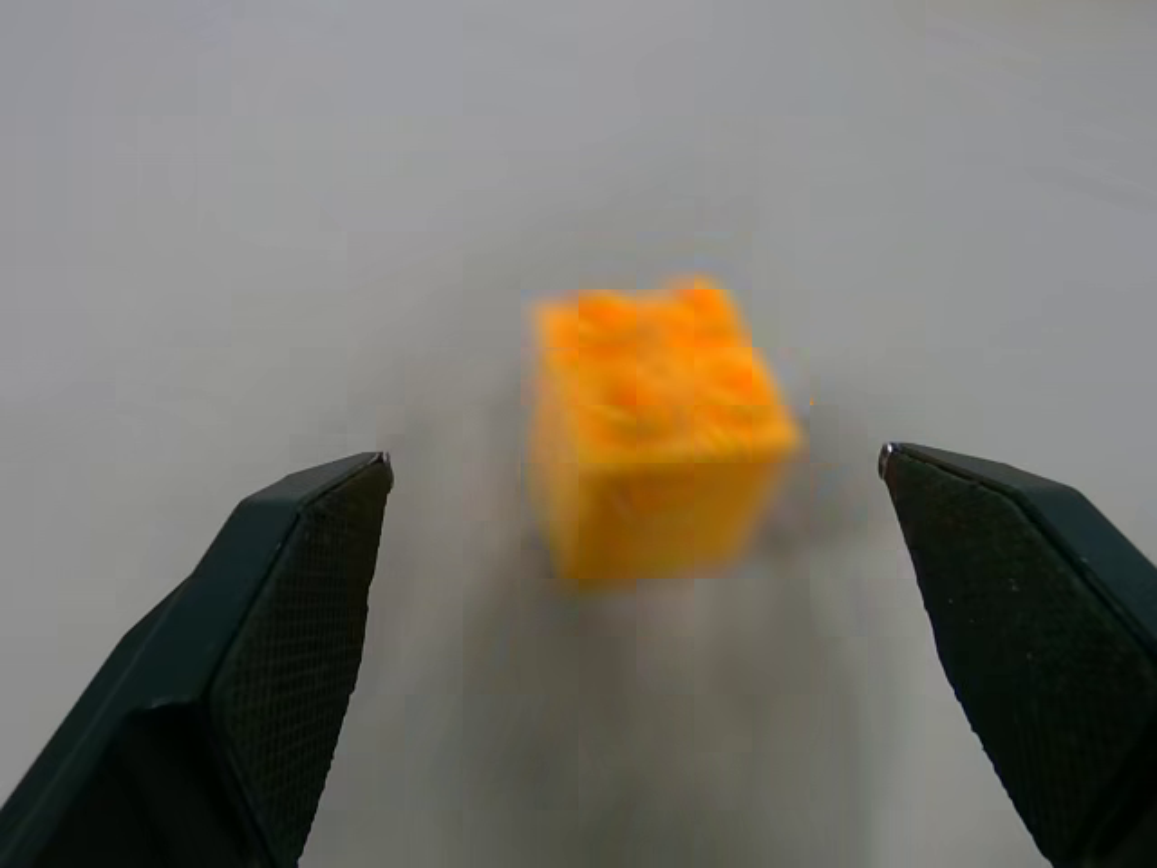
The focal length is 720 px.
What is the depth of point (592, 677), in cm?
11.9
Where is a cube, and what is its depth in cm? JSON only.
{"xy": [660, 424], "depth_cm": 10.6}
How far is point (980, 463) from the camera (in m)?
0.085
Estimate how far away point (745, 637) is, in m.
0.126
